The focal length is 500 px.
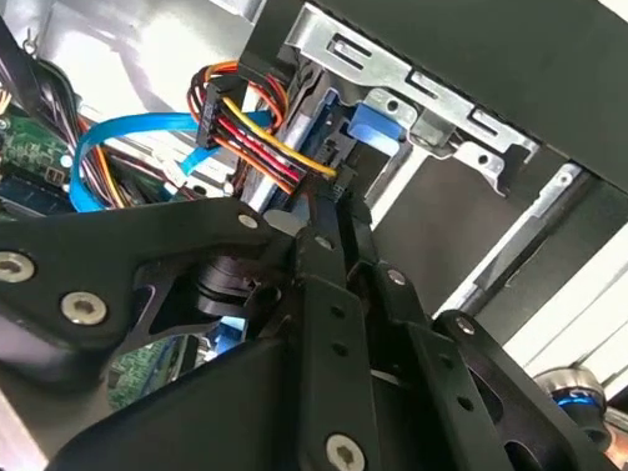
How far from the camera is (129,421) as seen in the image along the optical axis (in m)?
0.06

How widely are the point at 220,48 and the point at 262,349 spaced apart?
0.25 m

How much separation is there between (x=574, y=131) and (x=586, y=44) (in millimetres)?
24

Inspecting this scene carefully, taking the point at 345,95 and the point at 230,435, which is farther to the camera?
the point at 345,95

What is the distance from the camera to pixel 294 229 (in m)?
0.12

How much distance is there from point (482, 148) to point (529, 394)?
8.6 centimetres

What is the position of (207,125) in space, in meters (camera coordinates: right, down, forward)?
(-0.033, -0.034, 0.151)

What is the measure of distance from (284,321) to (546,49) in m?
0.10

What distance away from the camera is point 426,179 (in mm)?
301

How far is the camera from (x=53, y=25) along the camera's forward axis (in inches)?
11.22

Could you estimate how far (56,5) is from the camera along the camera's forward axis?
279 millimetres

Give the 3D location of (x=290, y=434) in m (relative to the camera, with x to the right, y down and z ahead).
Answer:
(-0.003, 0.026, 0.065)

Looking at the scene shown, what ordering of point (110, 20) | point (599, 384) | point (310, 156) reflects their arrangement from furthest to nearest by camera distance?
point (599, 384) > point (110, 20) > point (310, 156)

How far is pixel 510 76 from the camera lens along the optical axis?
13.7 centimetres

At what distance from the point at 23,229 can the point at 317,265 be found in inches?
2.23

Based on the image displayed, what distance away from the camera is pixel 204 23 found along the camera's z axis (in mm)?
287

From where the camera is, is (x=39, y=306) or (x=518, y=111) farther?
(x=518, y=111)

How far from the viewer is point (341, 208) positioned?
0.15 metres

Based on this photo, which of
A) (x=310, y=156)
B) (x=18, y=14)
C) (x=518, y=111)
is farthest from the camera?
(x=18, y=14)

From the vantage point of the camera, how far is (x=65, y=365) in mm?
64

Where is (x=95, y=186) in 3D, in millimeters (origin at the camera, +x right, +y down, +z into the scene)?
(-118, -26, 263)

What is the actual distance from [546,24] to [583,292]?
319 mm

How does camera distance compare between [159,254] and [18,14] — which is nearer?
[159,254]
